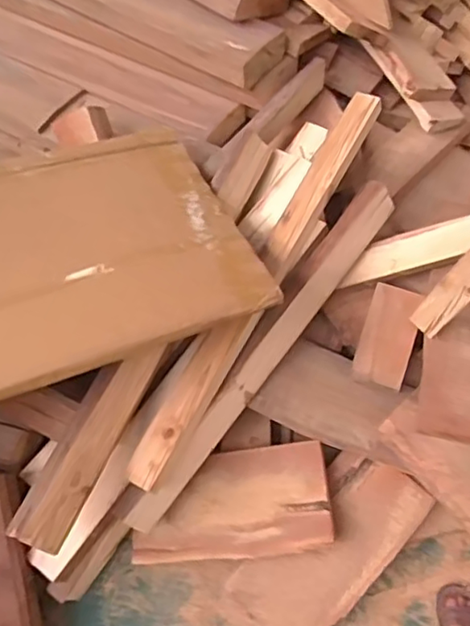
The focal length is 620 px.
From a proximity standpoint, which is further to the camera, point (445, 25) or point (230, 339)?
point (445, 25)

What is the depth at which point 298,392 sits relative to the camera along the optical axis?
140.6 centimetres

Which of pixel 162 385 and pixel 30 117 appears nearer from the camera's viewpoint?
pixel 162 385

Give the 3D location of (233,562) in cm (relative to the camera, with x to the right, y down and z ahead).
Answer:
(0.2, 54.5, 134.6)

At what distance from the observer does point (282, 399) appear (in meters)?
1.393

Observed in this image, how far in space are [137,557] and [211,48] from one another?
4.219ft

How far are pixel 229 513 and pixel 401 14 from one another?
158.2 centimetres

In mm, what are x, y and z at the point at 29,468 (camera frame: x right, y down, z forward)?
(-434, 337, 1380)

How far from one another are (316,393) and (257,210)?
1.492ft

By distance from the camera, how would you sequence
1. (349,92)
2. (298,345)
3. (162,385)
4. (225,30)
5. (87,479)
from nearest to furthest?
(87,479), (162,385), (298,345), (225,30), (349,92)

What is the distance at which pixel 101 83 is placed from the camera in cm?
191.4

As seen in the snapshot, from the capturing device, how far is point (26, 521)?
3.661 feet

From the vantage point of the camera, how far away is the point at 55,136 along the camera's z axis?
69.73 inches

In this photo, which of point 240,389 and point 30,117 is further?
point 30,117

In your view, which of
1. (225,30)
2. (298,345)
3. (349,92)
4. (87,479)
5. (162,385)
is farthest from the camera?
(349,92)

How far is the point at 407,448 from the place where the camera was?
132.8 cm

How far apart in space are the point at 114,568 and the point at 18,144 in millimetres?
1209

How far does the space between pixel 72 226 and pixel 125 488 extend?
1.746 feet

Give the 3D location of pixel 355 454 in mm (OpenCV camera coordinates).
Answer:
(274, 320, 1368)

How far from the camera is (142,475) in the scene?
1238mm

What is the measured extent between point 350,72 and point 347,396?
43.83 inches

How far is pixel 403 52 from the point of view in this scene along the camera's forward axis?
1.845m

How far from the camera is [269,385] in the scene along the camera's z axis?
1.402 meters
